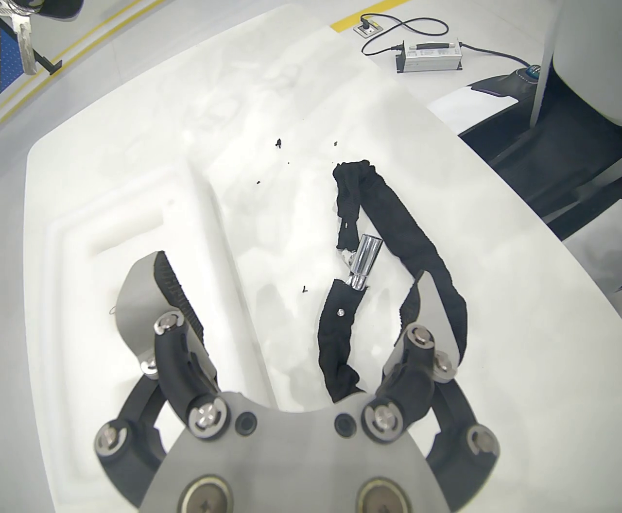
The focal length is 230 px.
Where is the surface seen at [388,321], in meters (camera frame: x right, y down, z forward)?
(0.084, 0.055, 0.213)

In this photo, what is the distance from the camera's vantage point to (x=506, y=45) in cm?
102.1

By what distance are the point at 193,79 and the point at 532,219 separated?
1.695ft

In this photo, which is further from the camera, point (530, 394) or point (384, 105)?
point (384, 105)

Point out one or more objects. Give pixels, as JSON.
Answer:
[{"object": "key", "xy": [25, 46]}, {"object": "chain lock", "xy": [413, 230]}]

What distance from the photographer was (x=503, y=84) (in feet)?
1.788

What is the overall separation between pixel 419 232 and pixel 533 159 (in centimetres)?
56.8

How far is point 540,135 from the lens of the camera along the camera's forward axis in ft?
1.580

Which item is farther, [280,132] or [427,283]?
[280,132]

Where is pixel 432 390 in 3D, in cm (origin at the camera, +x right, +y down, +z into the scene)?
(4.2, 4.0, 7.0)

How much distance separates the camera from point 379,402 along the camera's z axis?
0.200ft

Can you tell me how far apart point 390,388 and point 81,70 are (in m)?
2.935

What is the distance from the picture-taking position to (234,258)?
0.855 ft

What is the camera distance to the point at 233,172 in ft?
0.993

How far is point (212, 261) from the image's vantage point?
0.731 feet

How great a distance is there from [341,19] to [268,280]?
1828mm

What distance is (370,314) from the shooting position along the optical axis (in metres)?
0.218
